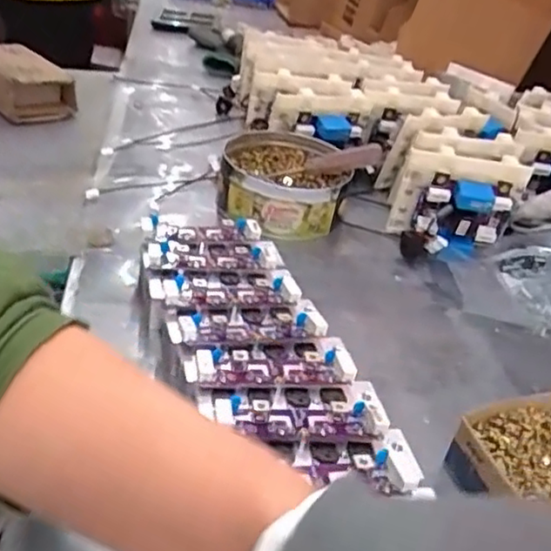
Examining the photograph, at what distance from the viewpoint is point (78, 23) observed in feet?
5.249

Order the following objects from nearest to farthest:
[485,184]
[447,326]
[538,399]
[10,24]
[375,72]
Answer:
[538,399] → [447,326] → [485,184] → [375,72] → [10,24]

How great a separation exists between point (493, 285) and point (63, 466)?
19.34 inches

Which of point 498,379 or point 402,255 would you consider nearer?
point 498,379

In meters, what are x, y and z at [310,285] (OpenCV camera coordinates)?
(0.034, 0.010, 0.641)

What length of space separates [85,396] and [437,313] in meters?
0.401

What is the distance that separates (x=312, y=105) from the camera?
77.2 cm

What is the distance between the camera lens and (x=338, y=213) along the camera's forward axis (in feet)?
2.369

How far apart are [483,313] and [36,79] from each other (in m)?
0.630

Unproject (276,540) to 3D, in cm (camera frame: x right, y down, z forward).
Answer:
(0.0, 8.3, 20.4)

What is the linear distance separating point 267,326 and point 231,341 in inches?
1.52

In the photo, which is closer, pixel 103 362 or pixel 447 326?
pixel 103 362

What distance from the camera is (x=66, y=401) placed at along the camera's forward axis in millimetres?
277

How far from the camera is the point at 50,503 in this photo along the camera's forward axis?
0.269 m

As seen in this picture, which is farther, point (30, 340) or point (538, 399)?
point (538, 399)

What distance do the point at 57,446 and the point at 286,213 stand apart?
0.436 m

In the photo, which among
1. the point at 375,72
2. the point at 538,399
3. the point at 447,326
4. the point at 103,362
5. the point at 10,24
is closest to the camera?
the point at 103,362

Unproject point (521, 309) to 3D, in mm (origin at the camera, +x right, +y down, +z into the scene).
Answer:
(235, 32, 624)

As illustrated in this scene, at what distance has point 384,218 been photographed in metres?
0.764

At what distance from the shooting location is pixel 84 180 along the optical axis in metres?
0.742

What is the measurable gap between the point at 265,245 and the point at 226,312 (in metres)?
0.106

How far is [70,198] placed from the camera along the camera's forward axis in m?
0.708

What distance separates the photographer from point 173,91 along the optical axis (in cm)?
104.8
